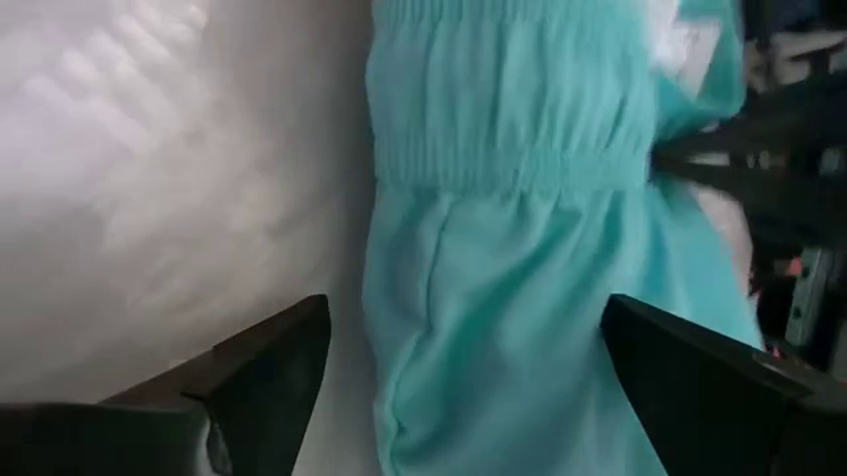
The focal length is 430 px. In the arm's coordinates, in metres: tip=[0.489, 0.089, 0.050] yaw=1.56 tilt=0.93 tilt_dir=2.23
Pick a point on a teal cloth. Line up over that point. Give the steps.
Teal cloth: pixel (503, 198)
Going straight down, the gripper lands at: (466, 316)
Gap right in the image ≈ -0.001 m
Gap up in the image ≈ 0.028 m
Image right, in the arm's axes = (cos(yaw), sin(yaw)) = (cos(1.56), sin(1.56)) = (0.011, 1.000)
Image up, in the arm's axes = (-sin(yaw), cos(yaw)) = (-1.000, 0.011)
Move = gap right × image right + gap up × image up = -0.001 × (0.011, 1.000) + 0.028 × (-1.000, 0.011) = (-0.028, -0.001) m
New position = tip + move = (0.489, 0.089) + (-0.028, -0.001) = (0.461, 0.088) m
Length of the move = √((-0.028)² + (-0.001)²) = 0.028 m
Already lined up (within 0.02 m)? 0.028 ≥ 0.02, so no
